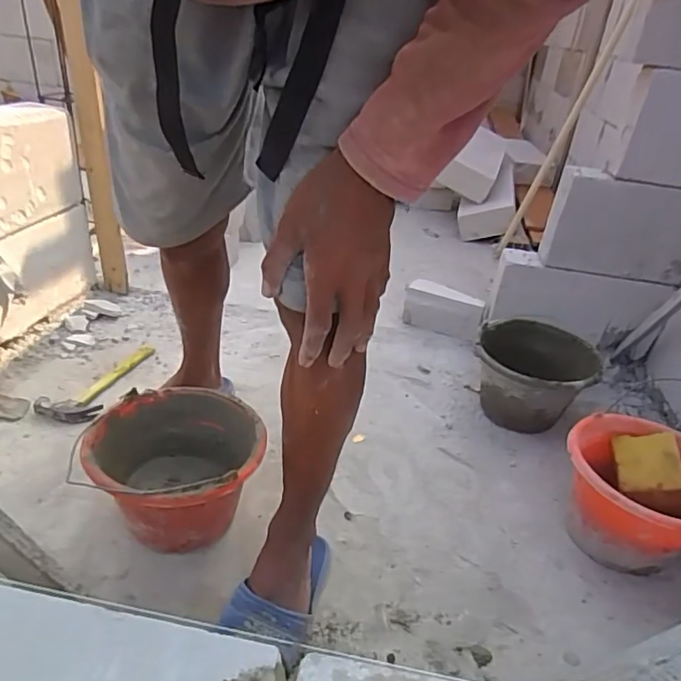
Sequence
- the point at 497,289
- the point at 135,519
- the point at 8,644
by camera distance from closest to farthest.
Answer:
1. the point at 8,644
2. the point at 135,519
3. the point at 497,289

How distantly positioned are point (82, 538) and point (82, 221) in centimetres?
78.9

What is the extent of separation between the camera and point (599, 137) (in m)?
1.965

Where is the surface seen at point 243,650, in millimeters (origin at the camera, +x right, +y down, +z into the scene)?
(-77, 249, 418)

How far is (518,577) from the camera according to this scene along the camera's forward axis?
30.39 inches

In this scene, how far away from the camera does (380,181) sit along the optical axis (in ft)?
1.365

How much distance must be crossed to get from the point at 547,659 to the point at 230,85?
29.62 inches

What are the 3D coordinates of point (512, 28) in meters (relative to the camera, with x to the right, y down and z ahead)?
(0.109, -0.196, 0.362)

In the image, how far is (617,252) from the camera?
1151 millimetres

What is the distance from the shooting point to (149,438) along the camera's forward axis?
2.676 feet

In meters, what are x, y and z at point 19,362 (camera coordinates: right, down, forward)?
(-0.642, 0.048, 1.095)

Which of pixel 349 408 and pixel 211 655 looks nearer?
pixel 211 655

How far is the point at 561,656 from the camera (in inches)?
26.36

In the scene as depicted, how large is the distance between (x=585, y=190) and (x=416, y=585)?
0.854 metres

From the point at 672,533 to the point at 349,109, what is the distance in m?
0.670

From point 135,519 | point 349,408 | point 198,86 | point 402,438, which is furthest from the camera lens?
point 402,438

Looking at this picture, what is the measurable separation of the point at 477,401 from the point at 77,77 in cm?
106.1

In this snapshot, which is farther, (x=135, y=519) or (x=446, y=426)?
(x=446, y=426)

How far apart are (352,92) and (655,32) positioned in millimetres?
854

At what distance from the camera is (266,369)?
118.3cm

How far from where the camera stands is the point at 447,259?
1918 mm

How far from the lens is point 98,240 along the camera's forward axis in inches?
52.64

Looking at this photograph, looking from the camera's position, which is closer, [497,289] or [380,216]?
[380,216]
